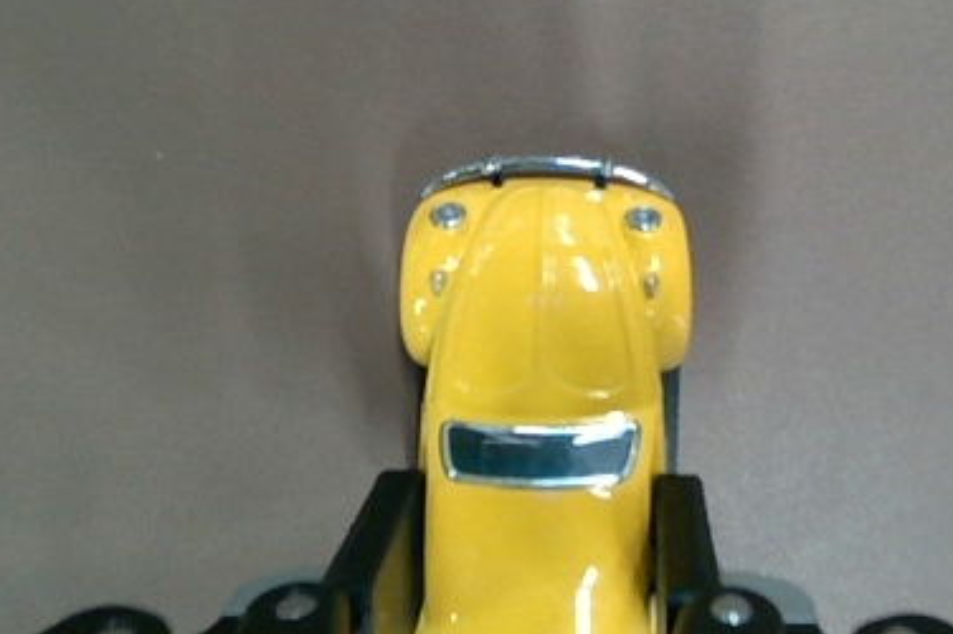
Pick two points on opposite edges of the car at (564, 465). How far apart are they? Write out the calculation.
Physical span ≈ 3.7 cm
Opposite edges: (422, 465), (667, 465)
Span in pixels = 667 - 422 = 245 px
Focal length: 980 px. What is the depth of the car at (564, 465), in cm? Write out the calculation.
Distance from the camera = focal length · physical span / span in pixels = 980 · 3.7 / 245 = 14.8 cm
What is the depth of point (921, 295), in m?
0.173
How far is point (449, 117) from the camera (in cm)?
16.6
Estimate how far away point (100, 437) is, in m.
0.171
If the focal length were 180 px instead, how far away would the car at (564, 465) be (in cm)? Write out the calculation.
Distance from the camera = focal length · physical span / span in pixels = 180 · 3.7 / 245 = 2.7 cm
